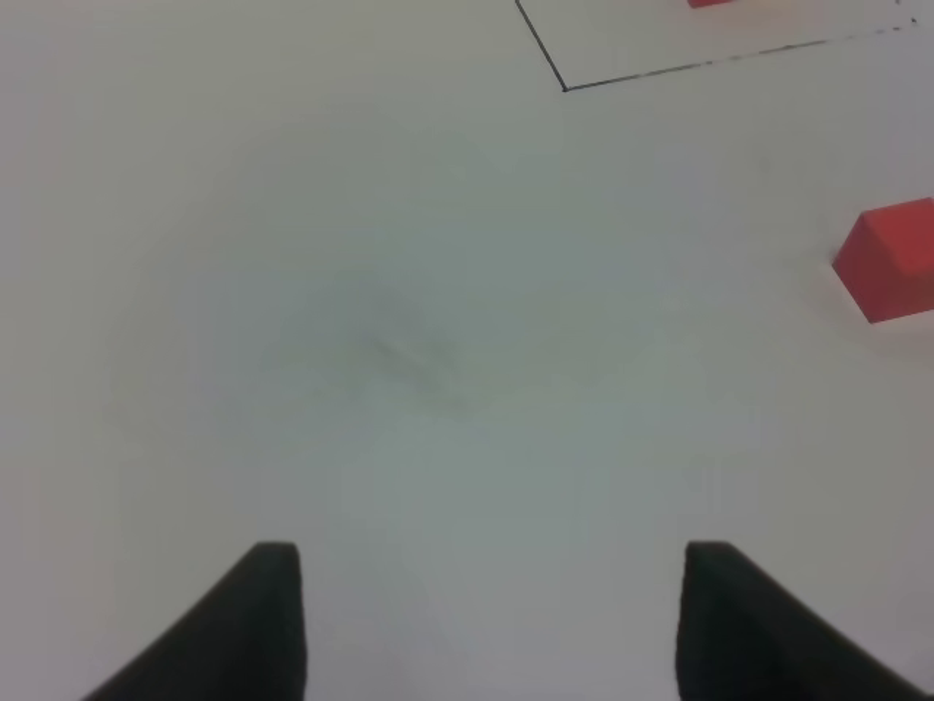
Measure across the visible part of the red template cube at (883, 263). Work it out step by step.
True size ≈ 5.5 cm
Edge pixels: (883, 208), (883, 320)
Size in the image = 320 - 208 = 112 px
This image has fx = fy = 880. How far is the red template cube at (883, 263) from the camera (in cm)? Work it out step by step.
Depth = focal length * true size / size in the image = 880 * 5.5 / 112 = 43.2 cm
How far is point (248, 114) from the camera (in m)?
0.514
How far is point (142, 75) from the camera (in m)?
0.531
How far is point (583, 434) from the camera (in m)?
0.398
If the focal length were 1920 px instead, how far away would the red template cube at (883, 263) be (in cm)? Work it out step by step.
Depth = focal length * true size / size in the image = 1920 * 5.5 / 112 = 94.3 cm
